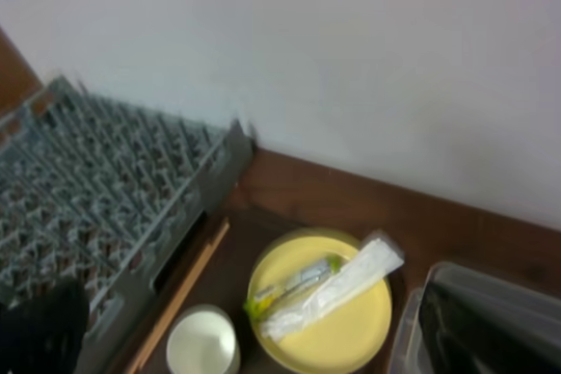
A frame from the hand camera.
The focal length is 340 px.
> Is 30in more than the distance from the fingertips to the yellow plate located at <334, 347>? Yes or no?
yes
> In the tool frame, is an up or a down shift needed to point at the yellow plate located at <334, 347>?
down
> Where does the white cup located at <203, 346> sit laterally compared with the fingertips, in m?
left by 0.059m
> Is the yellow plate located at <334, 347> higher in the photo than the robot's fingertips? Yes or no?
no
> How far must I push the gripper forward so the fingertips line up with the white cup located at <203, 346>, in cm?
22.2cm
